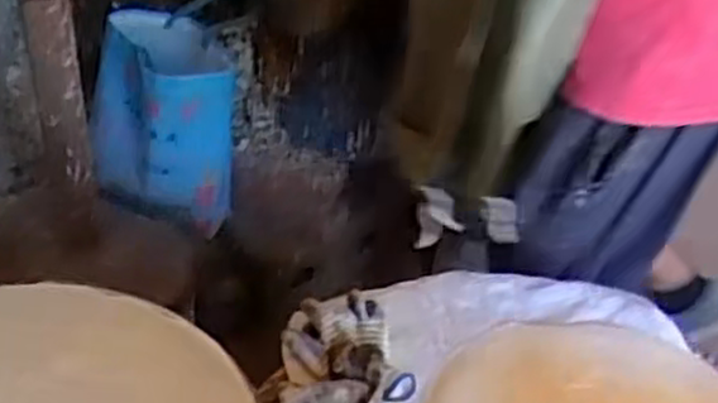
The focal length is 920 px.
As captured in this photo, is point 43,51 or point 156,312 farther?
point 43,51

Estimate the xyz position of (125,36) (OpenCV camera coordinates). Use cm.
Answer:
(-45.5, -32.1, 178.8)

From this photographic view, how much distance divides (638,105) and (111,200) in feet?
3.41

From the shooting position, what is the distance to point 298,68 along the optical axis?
1.81m

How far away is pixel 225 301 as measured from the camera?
199.2cm

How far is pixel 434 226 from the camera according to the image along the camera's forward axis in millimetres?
925

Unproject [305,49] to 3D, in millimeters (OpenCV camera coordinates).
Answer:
(-105, -288, 1782)

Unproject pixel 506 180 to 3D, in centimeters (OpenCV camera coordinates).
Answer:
(20.4, -2.9, 131.7)

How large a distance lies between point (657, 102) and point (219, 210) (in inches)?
37.60

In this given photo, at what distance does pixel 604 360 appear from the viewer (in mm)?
1122

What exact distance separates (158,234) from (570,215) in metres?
0.89

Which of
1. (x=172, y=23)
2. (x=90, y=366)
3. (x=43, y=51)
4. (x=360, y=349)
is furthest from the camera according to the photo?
(x=172, y=23)

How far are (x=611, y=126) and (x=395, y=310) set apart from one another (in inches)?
14.79

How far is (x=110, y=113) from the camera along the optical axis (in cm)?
165.3

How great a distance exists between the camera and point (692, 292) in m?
1.82

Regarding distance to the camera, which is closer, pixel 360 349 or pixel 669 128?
pixel 360 349

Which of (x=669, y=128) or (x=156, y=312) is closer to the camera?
(x=156, y=312)

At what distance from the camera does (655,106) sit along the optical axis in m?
1.20

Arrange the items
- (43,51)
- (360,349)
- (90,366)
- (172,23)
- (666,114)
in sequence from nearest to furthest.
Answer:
1. (90,366)
2. (360,349)
3. (666,114)
4. (43,51)
5. (172,23)

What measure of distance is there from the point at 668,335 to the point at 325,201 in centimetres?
93.0

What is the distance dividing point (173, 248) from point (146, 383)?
1203 millimetres

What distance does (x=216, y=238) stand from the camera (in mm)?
1927

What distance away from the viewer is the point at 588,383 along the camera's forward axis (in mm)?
1083
